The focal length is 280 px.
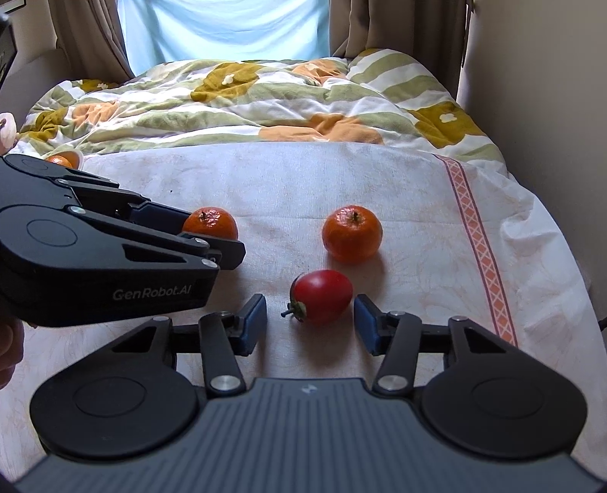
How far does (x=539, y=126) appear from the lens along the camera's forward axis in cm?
56.2

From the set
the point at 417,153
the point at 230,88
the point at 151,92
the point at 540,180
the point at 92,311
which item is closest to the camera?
the point at 92,311

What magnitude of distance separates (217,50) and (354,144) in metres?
1.379

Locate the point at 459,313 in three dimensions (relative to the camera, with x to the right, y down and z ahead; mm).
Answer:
(101, 45, 162)

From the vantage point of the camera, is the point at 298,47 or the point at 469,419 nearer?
the point at 469,419

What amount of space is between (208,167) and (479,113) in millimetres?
1136

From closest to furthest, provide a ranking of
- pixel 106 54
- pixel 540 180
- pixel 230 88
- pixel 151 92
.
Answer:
pixel 540 180 → pixel 230 88 → pixel 151 92 → pixel 106 54

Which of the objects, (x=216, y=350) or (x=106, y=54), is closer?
(x=216, y=350)

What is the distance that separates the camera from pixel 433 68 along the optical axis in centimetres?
101.8

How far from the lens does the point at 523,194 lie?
198 millimetres

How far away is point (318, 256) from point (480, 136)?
0.610 meters

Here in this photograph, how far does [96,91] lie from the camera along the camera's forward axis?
100.5 cm

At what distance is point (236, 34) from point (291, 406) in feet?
5.193

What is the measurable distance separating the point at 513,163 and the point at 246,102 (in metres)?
0.878

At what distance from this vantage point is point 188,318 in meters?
0.164

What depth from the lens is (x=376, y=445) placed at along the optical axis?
41 millimetres

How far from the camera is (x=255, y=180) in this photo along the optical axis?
0.250m

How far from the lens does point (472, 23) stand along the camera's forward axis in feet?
2.513

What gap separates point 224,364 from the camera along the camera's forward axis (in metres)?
0.067

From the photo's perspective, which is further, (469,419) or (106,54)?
(106,54)

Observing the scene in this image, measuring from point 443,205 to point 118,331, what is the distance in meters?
0.270

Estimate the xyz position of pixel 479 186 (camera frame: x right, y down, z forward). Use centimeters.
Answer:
(16.3, -5.4, 22.3)

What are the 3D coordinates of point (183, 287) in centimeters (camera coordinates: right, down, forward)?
(-4.3, 1.5, 9.6)
